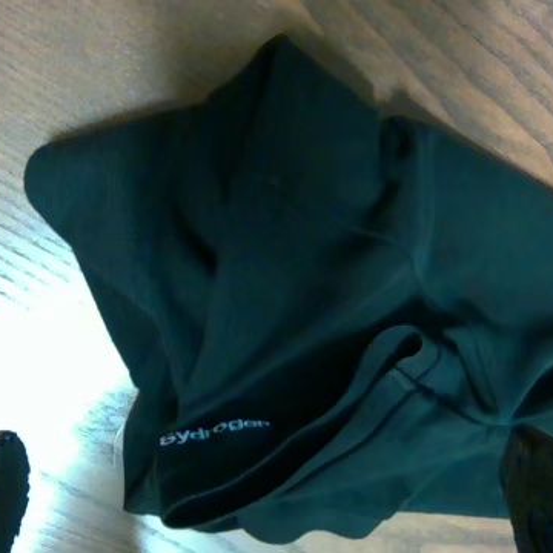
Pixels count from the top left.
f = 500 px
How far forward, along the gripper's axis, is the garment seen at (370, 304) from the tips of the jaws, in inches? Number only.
6.1

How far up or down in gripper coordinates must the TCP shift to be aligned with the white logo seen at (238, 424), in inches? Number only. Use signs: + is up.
-4.4

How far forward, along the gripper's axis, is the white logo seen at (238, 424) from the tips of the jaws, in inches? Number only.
5.1

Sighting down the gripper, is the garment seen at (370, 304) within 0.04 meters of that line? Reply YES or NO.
NO

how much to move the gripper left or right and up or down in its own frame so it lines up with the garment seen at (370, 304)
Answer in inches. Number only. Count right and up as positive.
(2.4, -2.1)

